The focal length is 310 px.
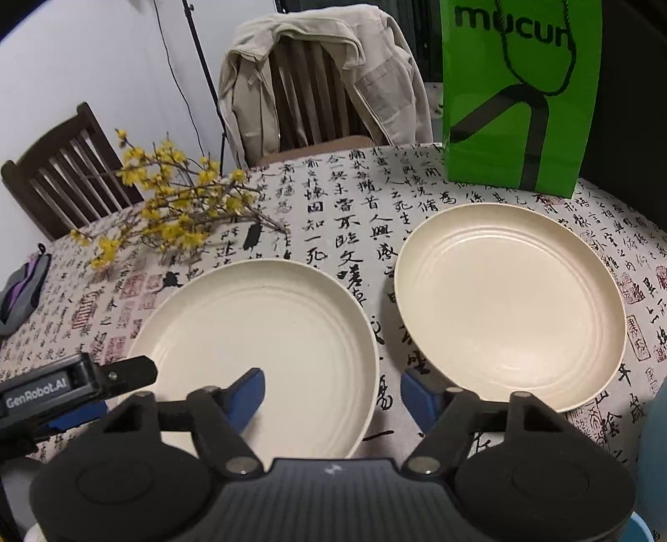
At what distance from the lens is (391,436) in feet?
0.604

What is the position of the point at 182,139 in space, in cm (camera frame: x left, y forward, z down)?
(78.5, 130.8, -83.3)

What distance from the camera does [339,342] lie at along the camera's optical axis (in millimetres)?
230

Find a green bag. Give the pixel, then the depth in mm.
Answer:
[521, 96], 226 mm

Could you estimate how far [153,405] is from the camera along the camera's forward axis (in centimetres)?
7.4

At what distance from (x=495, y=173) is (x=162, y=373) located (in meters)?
0.413

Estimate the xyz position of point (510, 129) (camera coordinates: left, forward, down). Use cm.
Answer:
(-19.5, 26.5, -19.0)

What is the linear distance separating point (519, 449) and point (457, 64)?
1.092 feet

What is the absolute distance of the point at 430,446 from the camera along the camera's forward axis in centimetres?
6.3

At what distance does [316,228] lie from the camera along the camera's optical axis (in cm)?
31.8

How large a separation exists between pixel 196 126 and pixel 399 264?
1608 millimetres

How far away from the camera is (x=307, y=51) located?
74.4 centimetres

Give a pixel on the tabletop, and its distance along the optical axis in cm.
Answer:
(333,199), 34.6 cm

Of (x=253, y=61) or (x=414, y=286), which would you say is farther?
(x=253, y=61)

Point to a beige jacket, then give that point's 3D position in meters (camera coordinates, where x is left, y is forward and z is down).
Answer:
[386, 83], at (-0.159, 0.768, -0.663)

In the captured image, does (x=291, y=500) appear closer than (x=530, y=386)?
Yes

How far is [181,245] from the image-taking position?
0.342 meters

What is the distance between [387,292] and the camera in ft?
0.836

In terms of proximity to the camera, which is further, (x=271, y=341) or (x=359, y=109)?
(x=359, y=109)

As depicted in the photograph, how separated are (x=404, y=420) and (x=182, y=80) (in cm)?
166.8
